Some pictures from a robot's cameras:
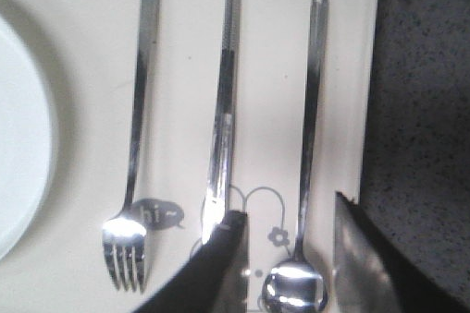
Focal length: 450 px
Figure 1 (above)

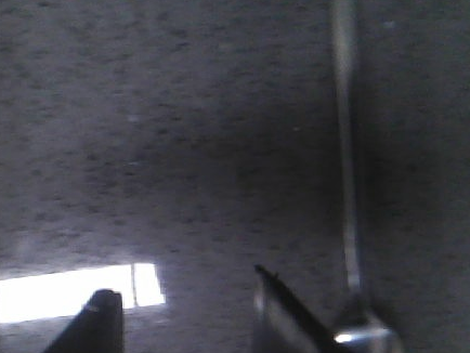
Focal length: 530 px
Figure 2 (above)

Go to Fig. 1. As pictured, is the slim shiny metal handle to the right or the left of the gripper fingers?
right
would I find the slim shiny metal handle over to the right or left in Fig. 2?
right
